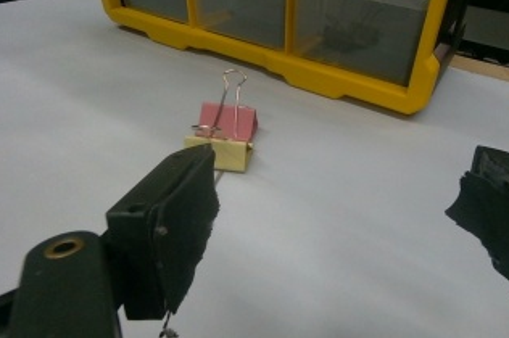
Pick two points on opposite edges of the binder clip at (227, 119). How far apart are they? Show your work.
Actual span ~ 4.5 cm
Edge pixels: (202, 106), (253, 133)
Span in pixels = sqrt((253 - 202)**2 + (133 - 106)**2) = 58 px
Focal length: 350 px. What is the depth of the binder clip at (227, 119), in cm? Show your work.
Distance = focal length * actual span / span in pixels = 350 * 4.5 / 58 = 27.2 cm
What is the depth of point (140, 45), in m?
0.39
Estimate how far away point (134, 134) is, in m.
0.26
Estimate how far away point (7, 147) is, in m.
0.24
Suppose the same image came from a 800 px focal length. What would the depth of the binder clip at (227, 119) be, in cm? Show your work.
Distance = focal length * actual span / span in pixels = 800 * 4.5 / 58 = 62.1 cm
